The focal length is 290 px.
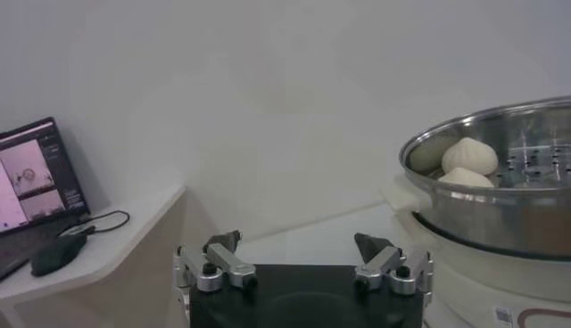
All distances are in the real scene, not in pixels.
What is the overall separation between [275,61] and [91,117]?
475mm

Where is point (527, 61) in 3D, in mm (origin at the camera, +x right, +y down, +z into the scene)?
(523, -224, 630)

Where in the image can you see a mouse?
(58, 253)

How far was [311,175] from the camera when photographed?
74.6cm

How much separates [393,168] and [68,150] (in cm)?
82.9

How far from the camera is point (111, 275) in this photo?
2.791ft

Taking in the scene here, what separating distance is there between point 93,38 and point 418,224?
0.777 meters

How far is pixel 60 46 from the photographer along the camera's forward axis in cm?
67.7

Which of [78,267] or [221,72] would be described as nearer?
[78,267]

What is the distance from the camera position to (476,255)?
322 millimetres

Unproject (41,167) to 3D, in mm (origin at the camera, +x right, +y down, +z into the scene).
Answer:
(-612, 5, 724)

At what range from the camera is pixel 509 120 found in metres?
0.463

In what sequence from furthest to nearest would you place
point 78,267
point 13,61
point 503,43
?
point 13,61 → point 503,43 → point 78,267

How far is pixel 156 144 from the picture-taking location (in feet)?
2.413

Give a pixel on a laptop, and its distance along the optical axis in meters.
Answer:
(36, 174), 0.728 meters

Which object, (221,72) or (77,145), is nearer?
(221,72)

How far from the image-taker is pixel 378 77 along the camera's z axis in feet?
2.211

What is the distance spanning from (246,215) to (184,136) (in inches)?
10.13

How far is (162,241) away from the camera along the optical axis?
811 millimetres
